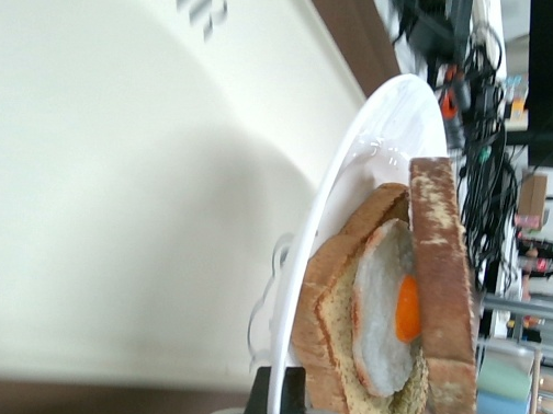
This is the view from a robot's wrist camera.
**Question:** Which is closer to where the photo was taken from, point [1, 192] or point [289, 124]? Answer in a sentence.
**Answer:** Point [1, 192] is in front.

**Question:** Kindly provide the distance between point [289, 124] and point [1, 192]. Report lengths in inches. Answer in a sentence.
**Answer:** It's about 7.6 inches.

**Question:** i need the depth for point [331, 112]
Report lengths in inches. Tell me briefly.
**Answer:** Estimated at 14.2 inches.

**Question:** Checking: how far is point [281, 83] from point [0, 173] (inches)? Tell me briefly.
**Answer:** Roughly 7.4 inches.

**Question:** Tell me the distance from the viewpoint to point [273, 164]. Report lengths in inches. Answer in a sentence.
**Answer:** Point [273, 164] sits about 11.7 inches away.

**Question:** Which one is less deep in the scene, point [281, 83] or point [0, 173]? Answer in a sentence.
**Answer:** Point [0, 173] is closer.

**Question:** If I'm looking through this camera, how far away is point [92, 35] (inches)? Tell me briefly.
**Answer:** Close to 7.3 inches.

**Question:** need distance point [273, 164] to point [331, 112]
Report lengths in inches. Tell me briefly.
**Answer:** Approximately 3.8 inches.

